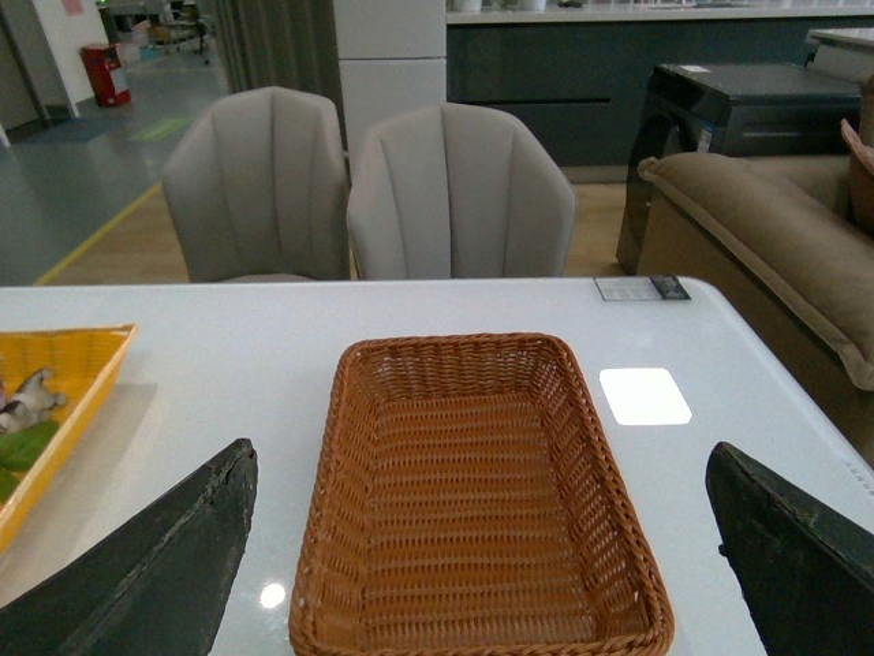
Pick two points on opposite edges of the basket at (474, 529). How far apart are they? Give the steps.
Actual span ≈ 24.5 cm
Opposite edges: (313, 494), (627, 494)
Span in the image = 627 - 313 = 314 px
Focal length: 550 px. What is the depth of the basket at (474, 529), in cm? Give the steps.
Depth = focal length · actual span / span in the image = 550 · 24.5 / 314 = 42.9 cm
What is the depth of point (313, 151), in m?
1.29
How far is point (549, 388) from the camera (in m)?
0.57
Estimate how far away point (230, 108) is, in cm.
133.2
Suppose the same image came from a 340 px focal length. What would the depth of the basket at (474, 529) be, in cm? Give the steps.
Depth = focal length · actual span / span in the image = 340 · 24.5 / 314 = 26.5 cm
